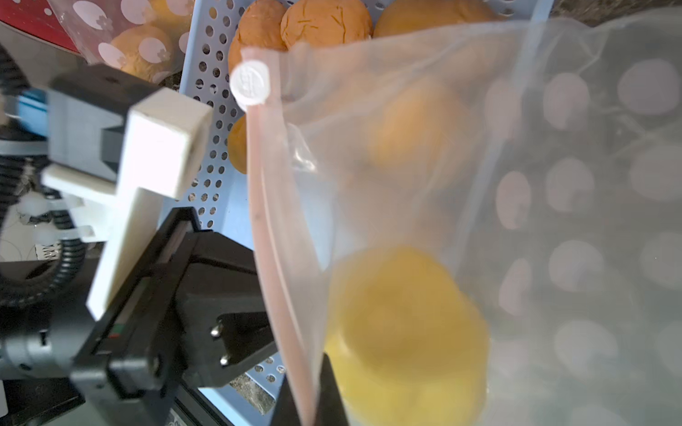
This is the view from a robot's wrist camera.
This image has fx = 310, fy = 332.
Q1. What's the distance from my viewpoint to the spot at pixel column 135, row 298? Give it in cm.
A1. approximately 12.5 centimetres

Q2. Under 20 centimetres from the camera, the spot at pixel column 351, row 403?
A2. yes

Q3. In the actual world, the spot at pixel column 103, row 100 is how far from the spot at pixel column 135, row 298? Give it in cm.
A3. approximately 7.9 centimetres

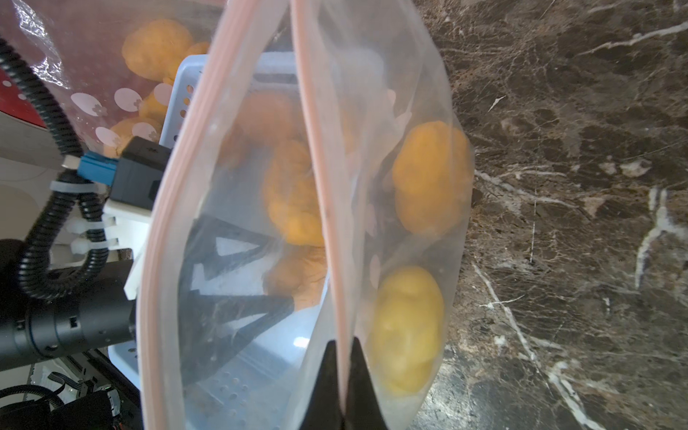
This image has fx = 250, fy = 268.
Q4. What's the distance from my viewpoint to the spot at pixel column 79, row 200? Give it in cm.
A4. approximately 14.2 centimetres

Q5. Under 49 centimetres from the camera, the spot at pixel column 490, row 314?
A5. yes

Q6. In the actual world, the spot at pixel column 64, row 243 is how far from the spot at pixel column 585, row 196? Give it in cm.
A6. approximately 37.3 centimetres

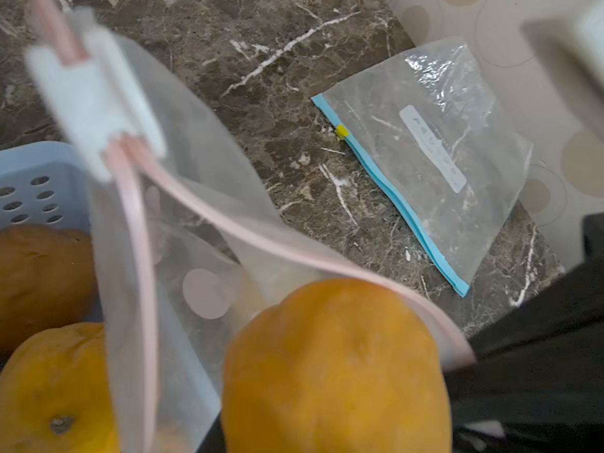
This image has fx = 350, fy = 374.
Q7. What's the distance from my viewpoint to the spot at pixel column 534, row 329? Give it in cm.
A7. approximately 9.5 centimetres

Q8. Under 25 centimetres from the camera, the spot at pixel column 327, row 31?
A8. no

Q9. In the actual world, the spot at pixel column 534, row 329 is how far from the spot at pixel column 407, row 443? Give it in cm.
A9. approximately 5.7 centimetres

